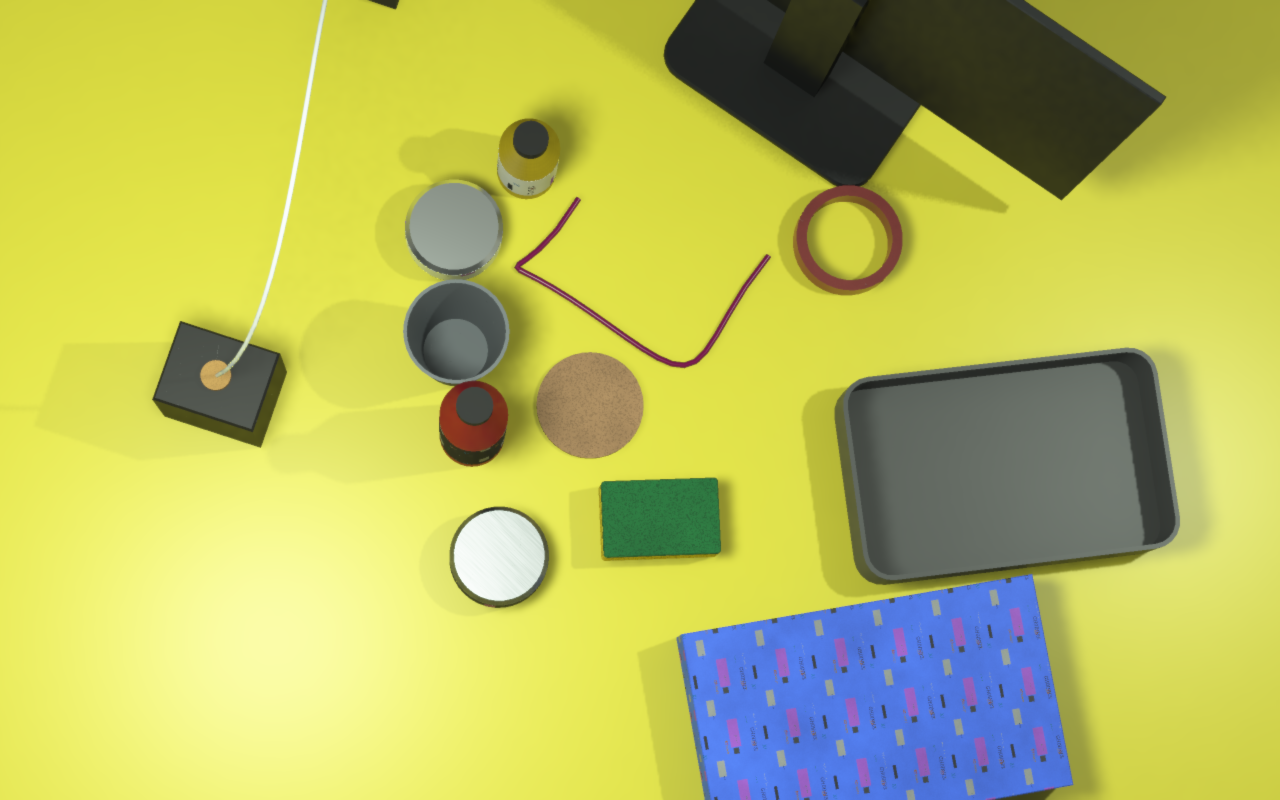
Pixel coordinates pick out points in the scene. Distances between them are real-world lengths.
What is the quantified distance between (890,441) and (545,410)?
305 millimetres

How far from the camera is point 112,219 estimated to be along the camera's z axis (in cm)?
227.9

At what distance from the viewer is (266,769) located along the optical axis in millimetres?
2218

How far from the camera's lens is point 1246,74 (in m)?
2.38

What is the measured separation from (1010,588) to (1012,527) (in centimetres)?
7.6

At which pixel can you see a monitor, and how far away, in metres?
(903, 68), 2.213 metres

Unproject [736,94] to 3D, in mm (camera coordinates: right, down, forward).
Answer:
(86, -272, 2328)

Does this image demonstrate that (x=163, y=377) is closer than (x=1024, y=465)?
Yes

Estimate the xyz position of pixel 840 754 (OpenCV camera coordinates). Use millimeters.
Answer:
(169, 299, 2206)

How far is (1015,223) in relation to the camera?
2.34 meters

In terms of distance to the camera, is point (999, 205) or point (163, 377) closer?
point (163, 377)

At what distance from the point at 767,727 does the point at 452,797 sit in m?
0.28

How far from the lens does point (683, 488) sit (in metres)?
2.24

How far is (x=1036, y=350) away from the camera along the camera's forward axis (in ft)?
7.62

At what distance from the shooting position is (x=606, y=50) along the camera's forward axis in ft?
7.66

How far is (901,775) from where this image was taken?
220.7cm

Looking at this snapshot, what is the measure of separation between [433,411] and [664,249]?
0.820ft
